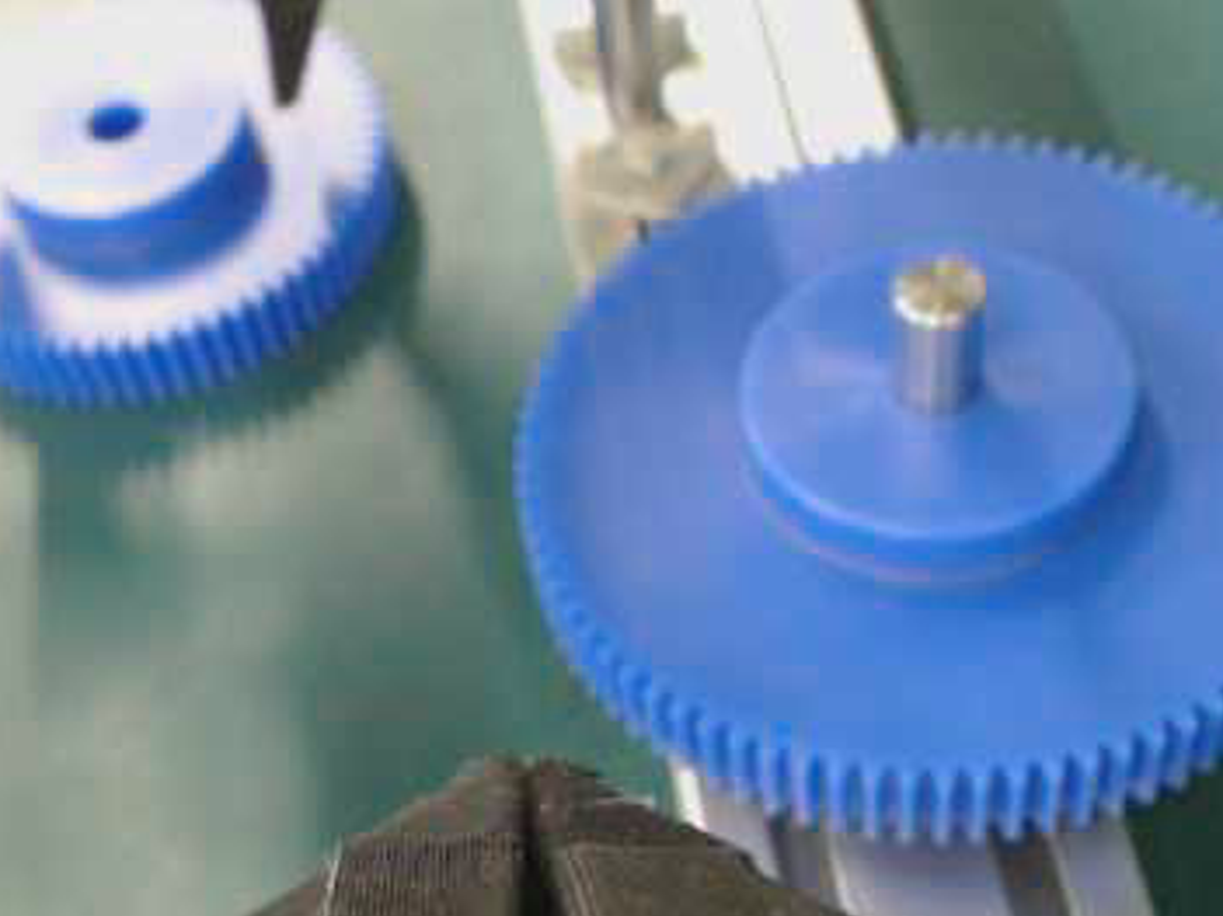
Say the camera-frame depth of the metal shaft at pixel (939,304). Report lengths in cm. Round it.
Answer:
30cm
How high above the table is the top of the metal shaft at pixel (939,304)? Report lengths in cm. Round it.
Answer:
8cm
